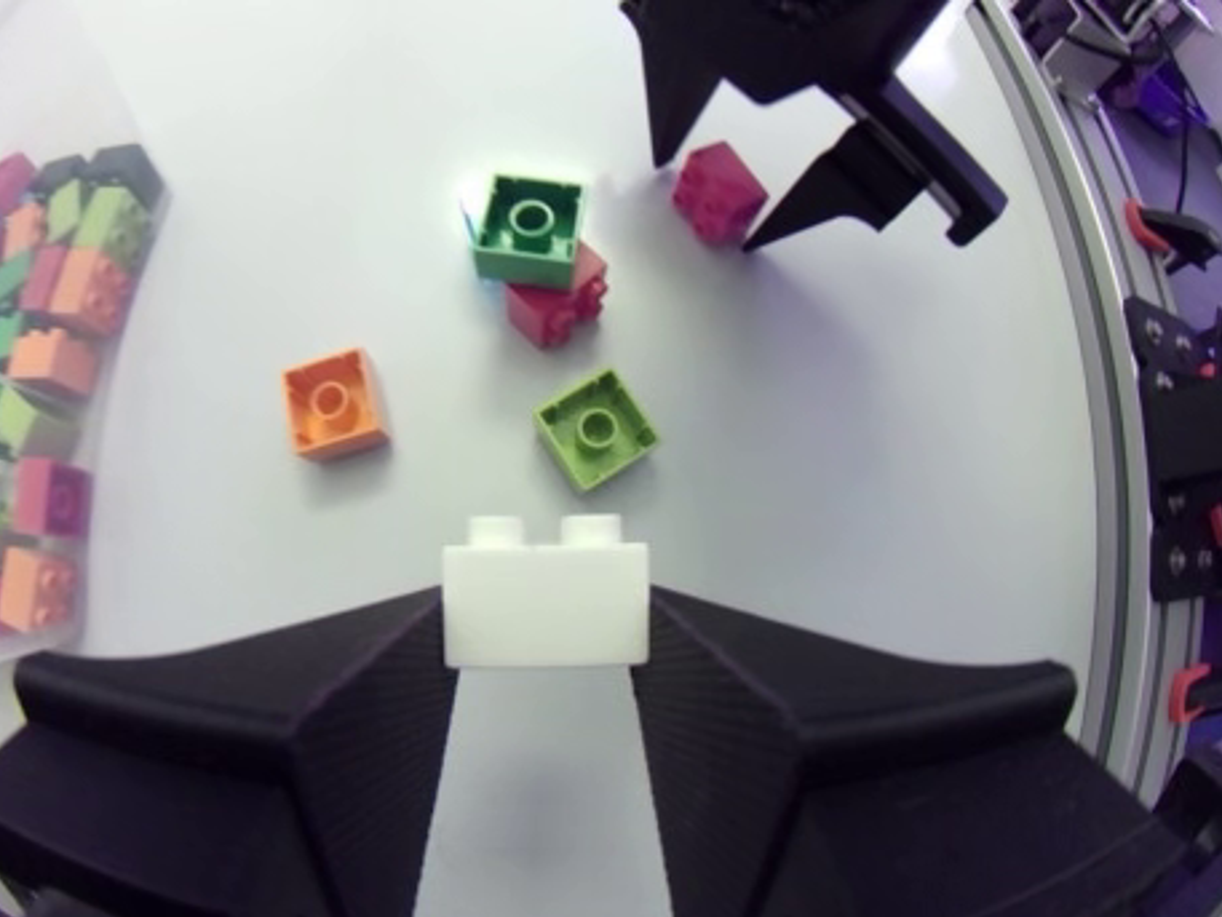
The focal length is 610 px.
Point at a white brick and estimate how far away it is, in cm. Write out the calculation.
Location: (546, 578)
Edge pixels: (445, 593), (648, 589)
Apparent span = √((648 - 445)² + (593 - 589)²) = 203 px
Real span ≈ 3.3 cm
Distance from the camera = focal length · real span / apparent span = 610 · 3.3 / 203 = 9.9 cm
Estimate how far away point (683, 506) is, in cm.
21.7
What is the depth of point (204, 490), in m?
0.214
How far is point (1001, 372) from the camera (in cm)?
23.2
